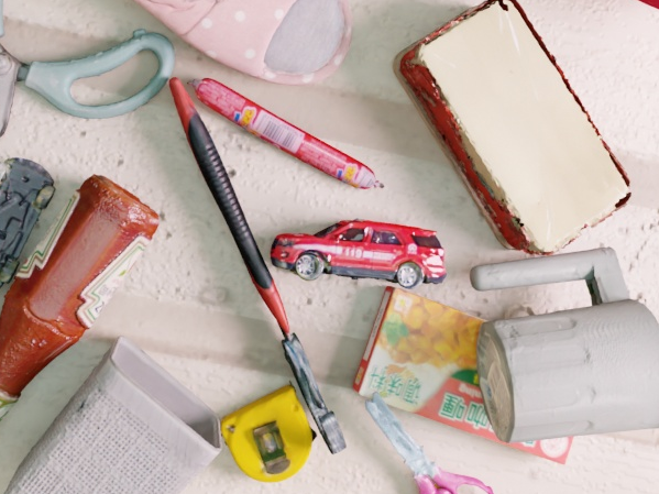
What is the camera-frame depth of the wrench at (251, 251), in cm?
68.2
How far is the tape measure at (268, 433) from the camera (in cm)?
68.6
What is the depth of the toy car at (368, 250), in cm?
68.8
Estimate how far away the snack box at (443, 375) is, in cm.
70.5
